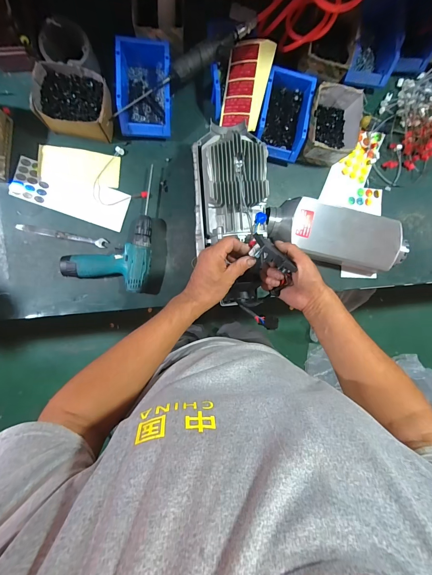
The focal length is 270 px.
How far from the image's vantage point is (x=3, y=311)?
2.166 feet

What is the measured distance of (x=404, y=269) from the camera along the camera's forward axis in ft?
2.552

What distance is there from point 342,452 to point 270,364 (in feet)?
0.555

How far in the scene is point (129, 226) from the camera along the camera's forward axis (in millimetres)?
687

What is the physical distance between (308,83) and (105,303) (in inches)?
28.72

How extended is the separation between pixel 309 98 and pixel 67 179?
61.1cm

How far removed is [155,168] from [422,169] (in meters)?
0.730

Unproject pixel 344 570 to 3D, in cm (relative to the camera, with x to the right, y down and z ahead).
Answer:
(6.4, 14.2, 13.7)

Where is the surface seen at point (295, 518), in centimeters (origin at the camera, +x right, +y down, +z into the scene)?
(4.8, 13.9, 16.5)

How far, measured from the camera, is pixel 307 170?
0.743 meters

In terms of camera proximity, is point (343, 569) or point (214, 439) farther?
point (214, 439)

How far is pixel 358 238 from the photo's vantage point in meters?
0.676

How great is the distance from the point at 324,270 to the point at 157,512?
2.360 feet

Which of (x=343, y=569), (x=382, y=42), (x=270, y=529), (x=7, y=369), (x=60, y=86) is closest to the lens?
(x=343, y=569)

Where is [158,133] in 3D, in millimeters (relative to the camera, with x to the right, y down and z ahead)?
(-137, -367, 650)

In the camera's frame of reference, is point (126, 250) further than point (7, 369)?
No

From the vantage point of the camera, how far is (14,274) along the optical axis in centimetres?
66.2

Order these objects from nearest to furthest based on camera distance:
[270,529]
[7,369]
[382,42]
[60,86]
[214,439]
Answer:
[270,529]
[214,439]
[60,86]
[382,42]
[7,369]

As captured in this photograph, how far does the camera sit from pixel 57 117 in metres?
0.585

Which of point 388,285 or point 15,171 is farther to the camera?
point 388,285

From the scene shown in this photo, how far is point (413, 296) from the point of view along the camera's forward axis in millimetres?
1571

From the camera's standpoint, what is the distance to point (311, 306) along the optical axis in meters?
0.480

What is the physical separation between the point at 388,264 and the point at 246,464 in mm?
684
